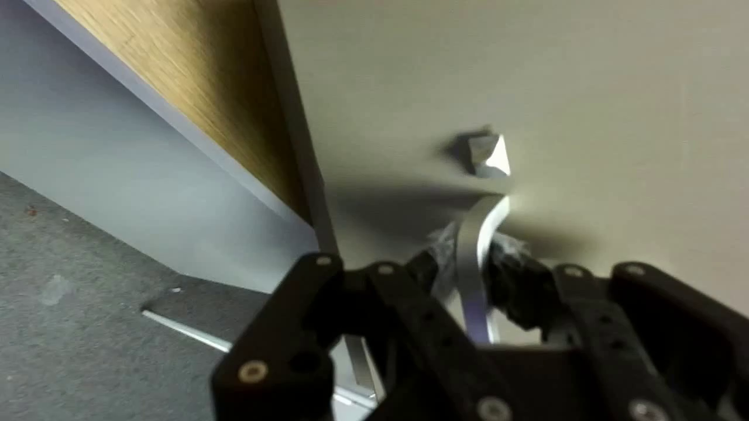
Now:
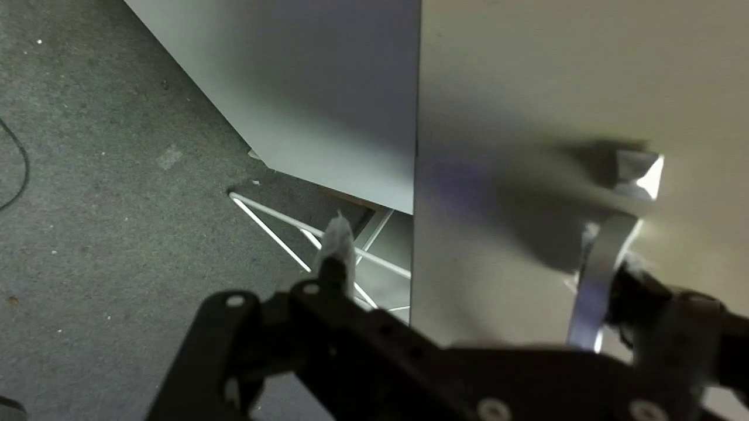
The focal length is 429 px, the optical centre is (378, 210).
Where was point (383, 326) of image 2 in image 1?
on the gripper
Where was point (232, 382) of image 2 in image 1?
on the gripper
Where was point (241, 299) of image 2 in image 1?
on the gripper
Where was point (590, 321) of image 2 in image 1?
moved
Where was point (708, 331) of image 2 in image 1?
on the gripper
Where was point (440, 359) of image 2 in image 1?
on the gripper
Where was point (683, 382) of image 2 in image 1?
on the gripper
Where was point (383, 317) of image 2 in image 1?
on the gripper
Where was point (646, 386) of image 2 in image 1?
on the gripper
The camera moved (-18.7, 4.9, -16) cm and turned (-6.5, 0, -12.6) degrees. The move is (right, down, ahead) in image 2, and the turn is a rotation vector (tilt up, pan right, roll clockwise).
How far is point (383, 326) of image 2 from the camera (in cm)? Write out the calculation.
In image 1: it moves with the camera, so can't triangulate
Depth ≈ 9.2 cm
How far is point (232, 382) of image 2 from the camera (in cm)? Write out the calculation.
In image 1: it moves with the camera, so can't triangulate
Depth ≈ 8.3 cm
